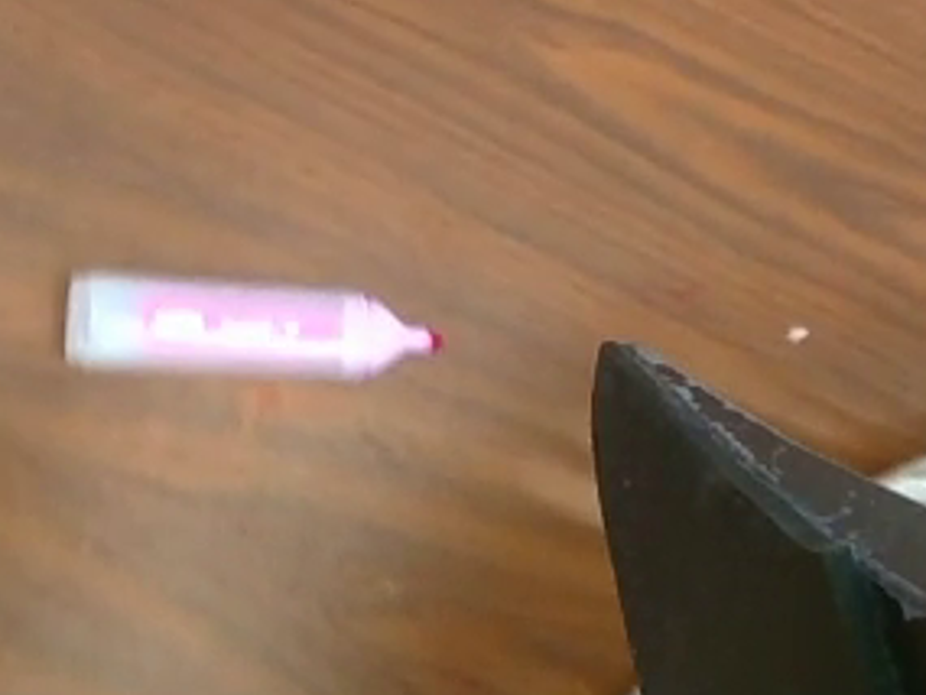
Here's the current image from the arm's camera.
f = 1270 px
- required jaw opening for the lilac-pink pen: 0.9 inches
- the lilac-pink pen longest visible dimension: 3.9 inches
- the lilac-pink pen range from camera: 12.6 inches
